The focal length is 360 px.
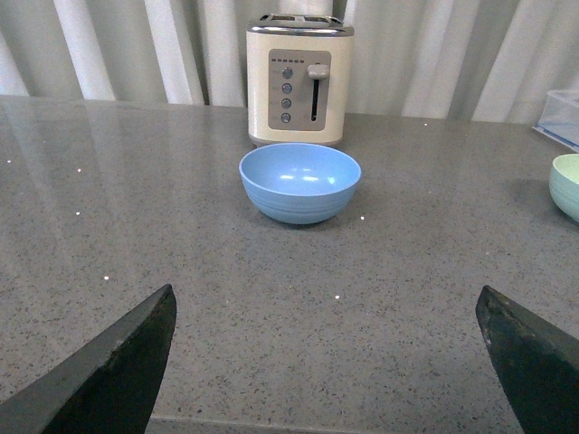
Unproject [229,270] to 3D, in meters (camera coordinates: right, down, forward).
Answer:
(-0.055, 0.045, 0.333)

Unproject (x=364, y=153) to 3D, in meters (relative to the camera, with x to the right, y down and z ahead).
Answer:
(0.124, -0.115, 0.599)

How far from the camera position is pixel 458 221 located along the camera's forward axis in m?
0.420

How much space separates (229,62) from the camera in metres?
0.737

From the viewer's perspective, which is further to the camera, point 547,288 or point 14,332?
point 547,288

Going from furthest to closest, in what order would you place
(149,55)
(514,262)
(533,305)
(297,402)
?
(149,55) → (514,262) → (533,305) → (297,402)

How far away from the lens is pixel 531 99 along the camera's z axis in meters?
0.766

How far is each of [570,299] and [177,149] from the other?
537mm

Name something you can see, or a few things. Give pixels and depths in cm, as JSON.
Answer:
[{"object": "blue bowl", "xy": [300, 183], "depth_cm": 45.3}]

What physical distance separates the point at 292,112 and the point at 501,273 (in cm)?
33.8

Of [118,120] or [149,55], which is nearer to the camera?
[118,120]

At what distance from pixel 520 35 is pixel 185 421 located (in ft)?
2.770

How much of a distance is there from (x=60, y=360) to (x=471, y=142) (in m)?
0.696

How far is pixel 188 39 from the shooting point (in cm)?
71.9

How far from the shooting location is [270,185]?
0.443 meters

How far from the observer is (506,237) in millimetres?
396

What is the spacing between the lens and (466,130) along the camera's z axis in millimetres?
725

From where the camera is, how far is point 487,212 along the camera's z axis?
0.443m
